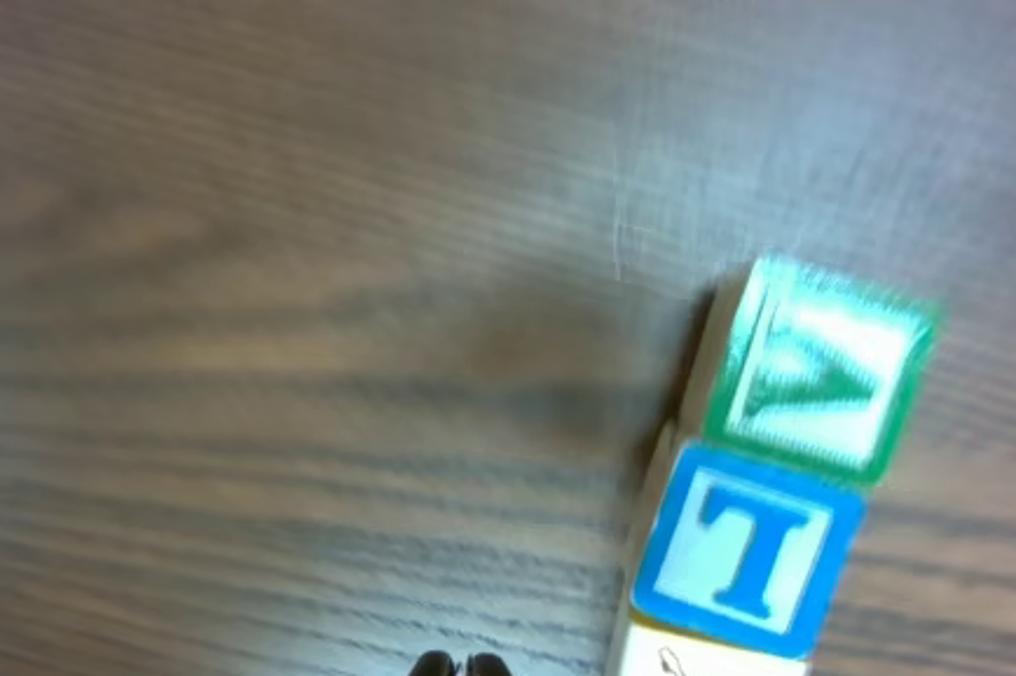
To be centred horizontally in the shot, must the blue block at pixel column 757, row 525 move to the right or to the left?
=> left
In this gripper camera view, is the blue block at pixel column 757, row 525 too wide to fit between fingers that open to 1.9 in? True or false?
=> false
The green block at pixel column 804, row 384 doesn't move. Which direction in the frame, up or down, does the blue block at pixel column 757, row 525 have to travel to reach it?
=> up
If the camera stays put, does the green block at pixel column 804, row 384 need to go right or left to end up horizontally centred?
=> left
